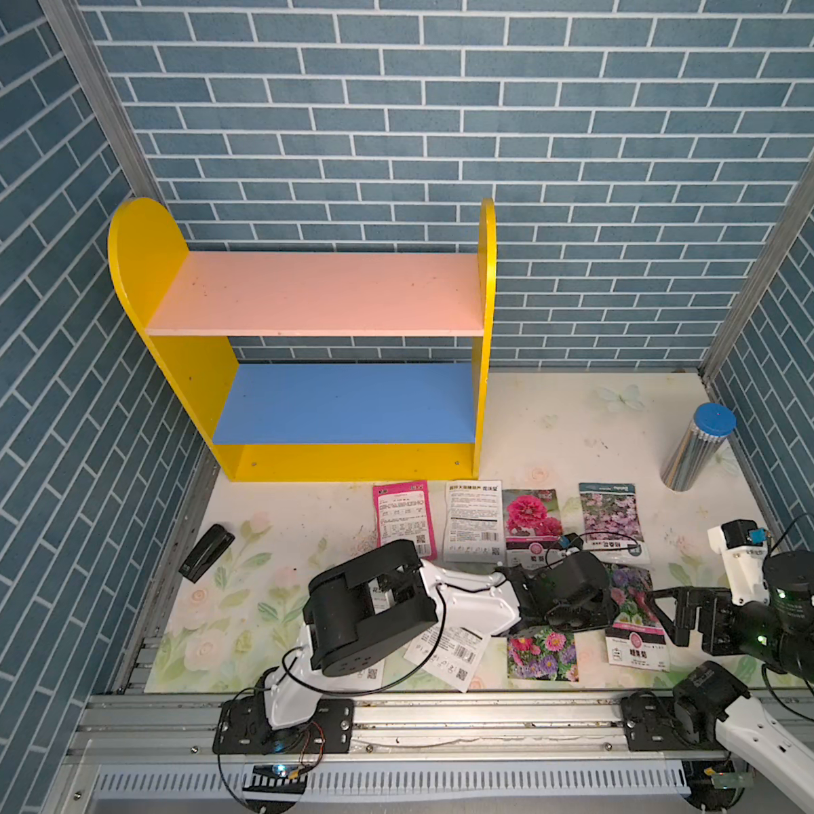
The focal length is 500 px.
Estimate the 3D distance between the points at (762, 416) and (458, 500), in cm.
68.0
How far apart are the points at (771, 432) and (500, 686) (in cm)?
75.2
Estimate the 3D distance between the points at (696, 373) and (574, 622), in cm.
80.1
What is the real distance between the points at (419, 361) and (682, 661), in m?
0.827
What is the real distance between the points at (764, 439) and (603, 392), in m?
0.349
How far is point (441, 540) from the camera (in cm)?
94.5
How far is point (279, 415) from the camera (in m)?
0.949
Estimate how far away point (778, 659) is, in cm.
50.1
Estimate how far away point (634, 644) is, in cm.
81.3
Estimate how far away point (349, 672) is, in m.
0.499
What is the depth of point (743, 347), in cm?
114.1
